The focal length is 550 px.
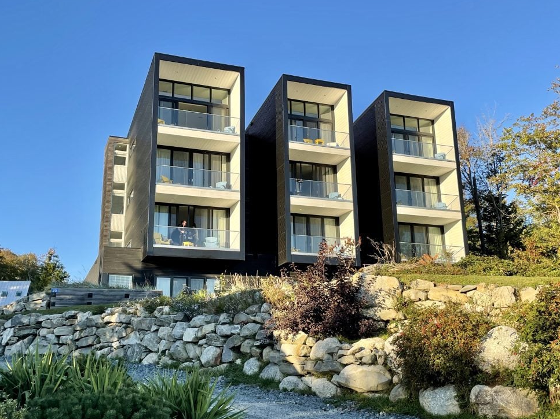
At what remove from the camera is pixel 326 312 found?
43.6ft

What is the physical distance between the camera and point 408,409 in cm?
1002

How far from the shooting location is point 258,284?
71.8 ft

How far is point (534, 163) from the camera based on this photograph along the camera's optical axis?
1036 inches

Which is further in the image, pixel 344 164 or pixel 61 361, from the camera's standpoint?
pixel 344 164

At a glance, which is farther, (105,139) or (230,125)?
(105,139)

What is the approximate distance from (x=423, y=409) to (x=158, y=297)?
10893 mm

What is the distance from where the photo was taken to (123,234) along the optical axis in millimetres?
31580

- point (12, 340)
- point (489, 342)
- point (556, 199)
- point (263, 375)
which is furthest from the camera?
point (556, 199)

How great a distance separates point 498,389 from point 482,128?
28.8 m

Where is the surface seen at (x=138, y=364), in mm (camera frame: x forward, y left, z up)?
(15808, 4079, -4462)

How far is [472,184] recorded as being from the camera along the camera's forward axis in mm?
33757

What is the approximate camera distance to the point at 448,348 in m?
10.1

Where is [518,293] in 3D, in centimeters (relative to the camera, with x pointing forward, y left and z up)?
(1237, -541, -190)

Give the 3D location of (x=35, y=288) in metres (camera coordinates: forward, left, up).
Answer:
(33.02, 14.70, -4.73)

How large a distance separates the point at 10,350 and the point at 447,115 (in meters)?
24.9

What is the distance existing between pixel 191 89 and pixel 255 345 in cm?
1718

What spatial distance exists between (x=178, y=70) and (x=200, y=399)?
22547 mm

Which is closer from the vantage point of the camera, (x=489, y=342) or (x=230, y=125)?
(x=489, y=342)

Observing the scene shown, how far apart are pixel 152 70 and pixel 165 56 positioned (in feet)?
3.51

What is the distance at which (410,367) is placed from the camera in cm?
1039

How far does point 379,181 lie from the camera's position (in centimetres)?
2935

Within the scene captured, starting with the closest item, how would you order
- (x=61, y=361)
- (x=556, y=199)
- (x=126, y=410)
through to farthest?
(x=126, y=410) → (x=61, y=361) → (x=556, y=199)
